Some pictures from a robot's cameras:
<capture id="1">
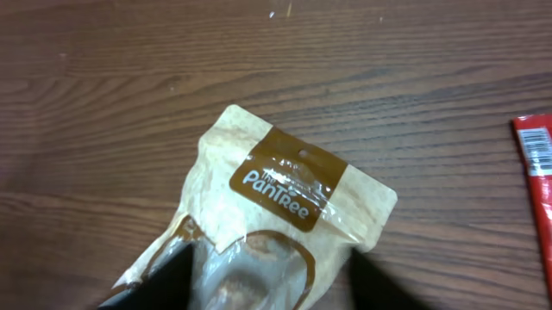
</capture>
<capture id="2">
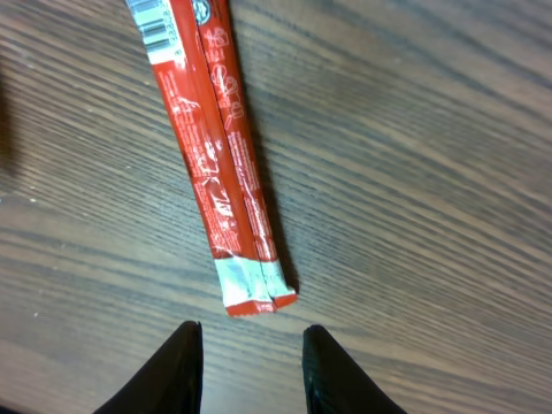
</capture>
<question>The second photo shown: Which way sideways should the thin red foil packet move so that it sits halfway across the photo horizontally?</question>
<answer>right</answer>
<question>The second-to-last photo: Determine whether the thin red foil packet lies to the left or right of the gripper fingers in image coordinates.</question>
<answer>right</answer>
